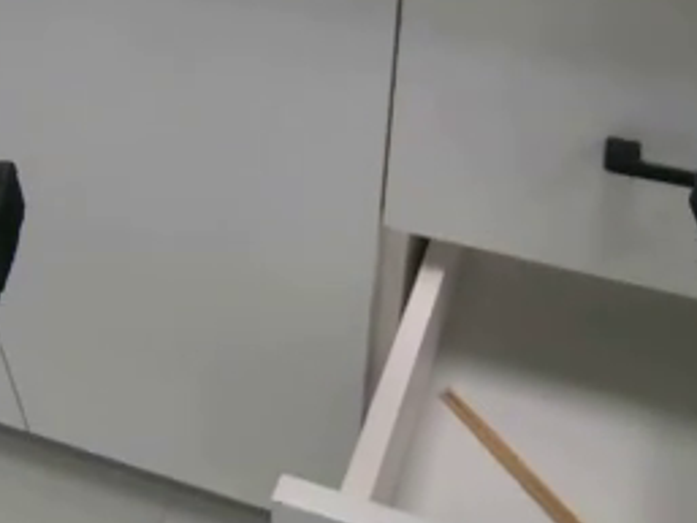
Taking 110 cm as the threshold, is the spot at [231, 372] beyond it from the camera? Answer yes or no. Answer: No
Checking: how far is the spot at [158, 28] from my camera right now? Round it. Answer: Approximately 57 cm
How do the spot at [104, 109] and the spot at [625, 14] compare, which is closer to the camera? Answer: The spot at [625, 14]
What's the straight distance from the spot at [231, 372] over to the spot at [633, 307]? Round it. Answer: Approximately 36 cm
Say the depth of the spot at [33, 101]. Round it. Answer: Approximately 65 cm
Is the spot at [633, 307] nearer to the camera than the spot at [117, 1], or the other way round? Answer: The spot at [117, 1]
